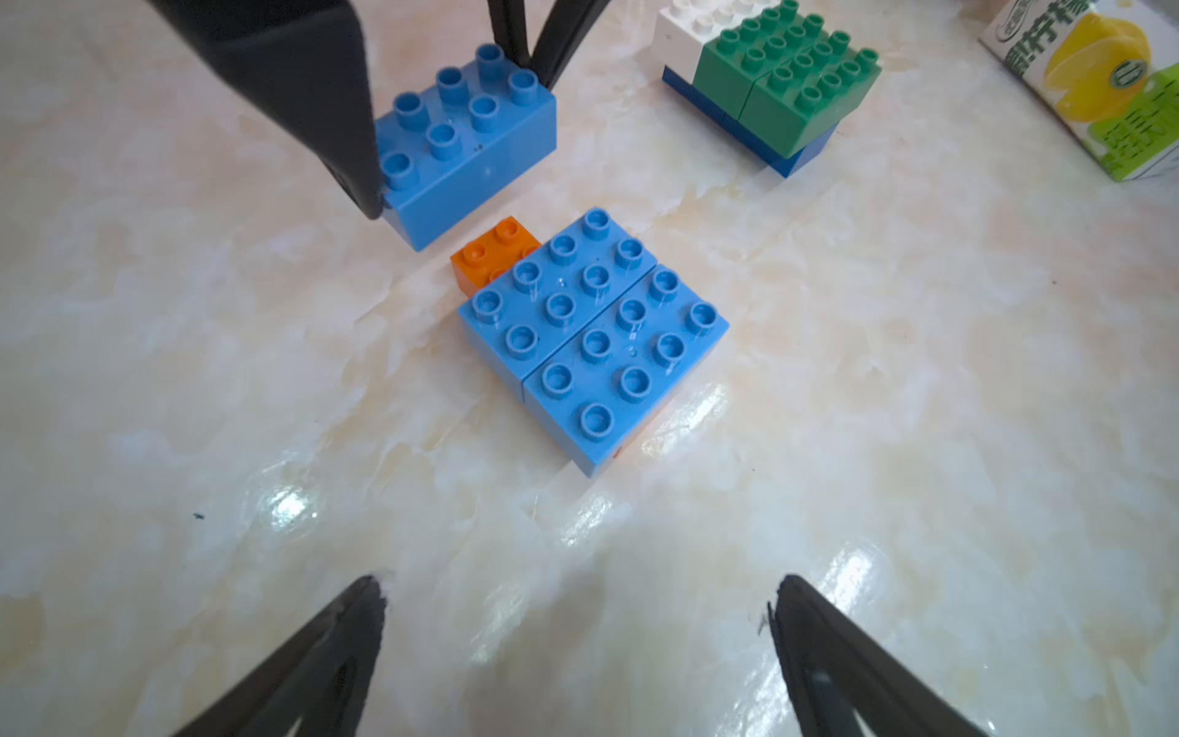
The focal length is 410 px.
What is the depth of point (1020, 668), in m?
0.133
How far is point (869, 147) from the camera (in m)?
0.234
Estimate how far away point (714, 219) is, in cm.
20.3
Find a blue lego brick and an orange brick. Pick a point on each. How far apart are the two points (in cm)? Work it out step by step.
Blue lego brick: pixel (468, 134), depth ≈ 12.8 cm
Orange brick: pixel (505, 244), depth ≈ 14.6 cm
Offset across the image ≈ 2.8 cm
Depth offset = 14.6 − 12.8 = 1.8 cm
Distance = √(offset across the image² + depth offset²) = √(2.8² + 1.8²) = 3.3 cm
